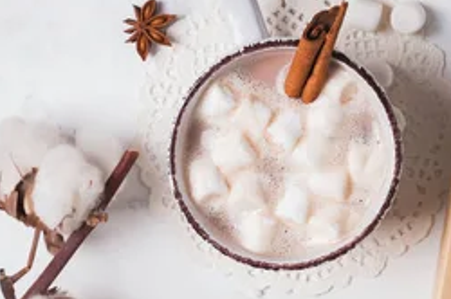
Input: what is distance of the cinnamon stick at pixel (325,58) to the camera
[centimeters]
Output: approximately 67.7 centimeters
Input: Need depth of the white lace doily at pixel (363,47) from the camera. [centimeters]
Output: approximately 74.1 centimeters
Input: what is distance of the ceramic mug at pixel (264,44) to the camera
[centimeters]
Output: approximately 68.1 centimeters
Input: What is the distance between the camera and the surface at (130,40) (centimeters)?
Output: approximately 74.7 centimeters
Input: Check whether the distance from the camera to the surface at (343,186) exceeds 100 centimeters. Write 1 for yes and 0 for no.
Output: 0
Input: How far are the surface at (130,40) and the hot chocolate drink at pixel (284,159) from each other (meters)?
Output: approximately 0.099 meters
